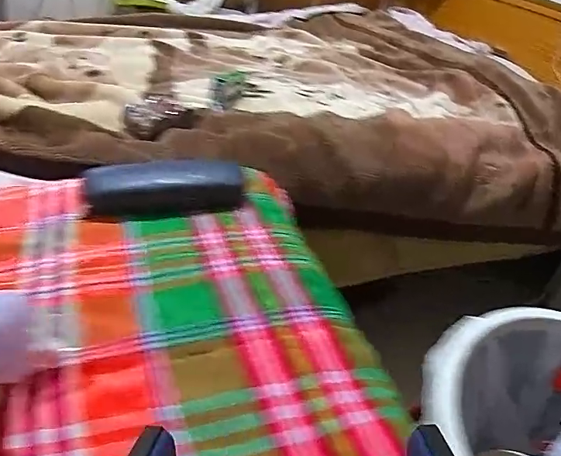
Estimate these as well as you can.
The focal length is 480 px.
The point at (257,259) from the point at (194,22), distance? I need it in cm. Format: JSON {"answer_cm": 156.1}
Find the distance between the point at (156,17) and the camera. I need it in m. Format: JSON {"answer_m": 1.605}
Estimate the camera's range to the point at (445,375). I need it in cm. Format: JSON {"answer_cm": 27.2}
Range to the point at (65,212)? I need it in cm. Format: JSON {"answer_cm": 38.6}
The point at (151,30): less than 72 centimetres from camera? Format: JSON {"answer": false}
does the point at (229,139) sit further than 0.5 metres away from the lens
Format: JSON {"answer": true}
